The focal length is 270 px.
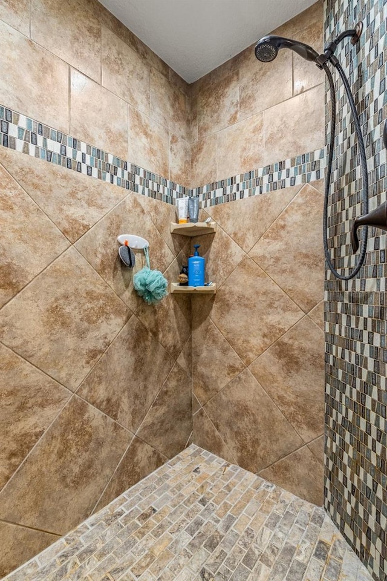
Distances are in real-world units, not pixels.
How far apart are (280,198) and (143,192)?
73 cm

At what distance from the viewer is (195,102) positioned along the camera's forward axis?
1.74 m

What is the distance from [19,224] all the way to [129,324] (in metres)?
0.64

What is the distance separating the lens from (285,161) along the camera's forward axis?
1.34 meters

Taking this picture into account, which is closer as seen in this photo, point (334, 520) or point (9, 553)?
point (9, 553)

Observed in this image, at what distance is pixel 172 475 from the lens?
147 cm

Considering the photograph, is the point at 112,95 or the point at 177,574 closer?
the point at 177,574

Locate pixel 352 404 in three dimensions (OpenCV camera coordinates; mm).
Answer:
(624, 446, 1040)

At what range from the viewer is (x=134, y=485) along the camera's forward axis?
1385mm

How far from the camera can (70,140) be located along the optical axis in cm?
113

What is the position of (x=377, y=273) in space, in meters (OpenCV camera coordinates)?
(0.63, -0.06, 0.91)

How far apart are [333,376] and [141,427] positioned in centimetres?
100

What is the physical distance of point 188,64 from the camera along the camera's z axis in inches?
63.1

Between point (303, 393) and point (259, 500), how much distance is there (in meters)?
0.56

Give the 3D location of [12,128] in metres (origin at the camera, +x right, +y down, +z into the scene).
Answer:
(-0.66, -0.59, 0.97)

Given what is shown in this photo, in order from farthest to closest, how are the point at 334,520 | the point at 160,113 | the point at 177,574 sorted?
the point at 160,113
the point at 334,520
the point at 177,574

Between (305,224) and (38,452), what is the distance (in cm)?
151

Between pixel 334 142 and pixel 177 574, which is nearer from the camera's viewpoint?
pixel 177 574

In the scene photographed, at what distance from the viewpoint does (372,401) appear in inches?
36.8

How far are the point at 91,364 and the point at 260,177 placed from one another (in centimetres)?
127

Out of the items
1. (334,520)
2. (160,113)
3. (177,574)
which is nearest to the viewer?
(177,574)

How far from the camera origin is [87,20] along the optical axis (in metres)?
1.20

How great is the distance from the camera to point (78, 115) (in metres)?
1.16
